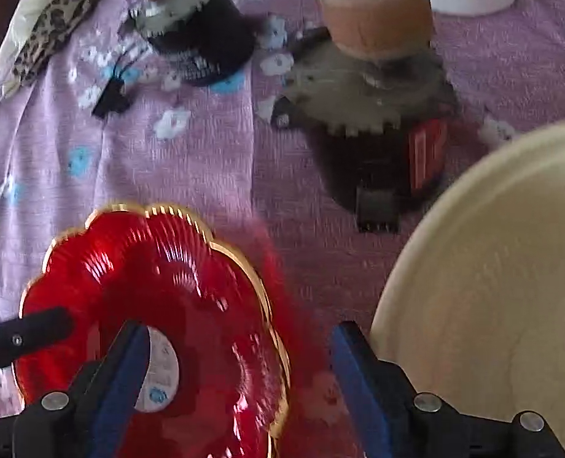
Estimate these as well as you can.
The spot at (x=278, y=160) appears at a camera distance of 18.2 cm.
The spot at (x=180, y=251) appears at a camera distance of 16.3 cm.
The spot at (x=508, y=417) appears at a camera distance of 11.1 cm.
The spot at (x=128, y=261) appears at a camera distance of 17.7 cm.
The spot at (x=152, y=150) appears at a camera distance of 21.9 cm.
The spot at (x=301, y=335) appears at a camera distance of 14.9 cm.
